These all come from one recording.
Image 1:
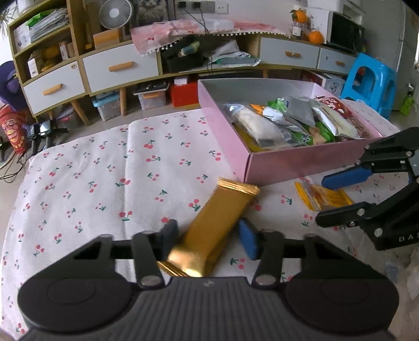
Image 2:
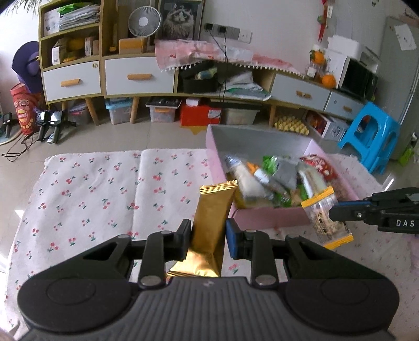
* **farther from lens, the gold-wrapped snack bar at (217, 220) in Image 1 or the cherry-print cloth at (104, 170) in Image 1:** the cherry-print cloth
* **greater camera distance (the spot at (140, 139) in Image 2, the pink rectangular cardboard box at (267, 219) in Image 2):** the spot at (140, 139) in Image 2
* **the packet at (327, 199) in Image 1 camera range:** 17.7 centimetres
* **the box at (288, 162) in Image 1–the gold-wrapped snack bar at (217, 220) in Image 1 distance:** 8.8 centimetres
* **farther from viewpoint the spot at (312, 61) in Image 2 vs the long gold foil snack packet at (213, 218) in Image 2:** the spot at (312, 61) in Image 2
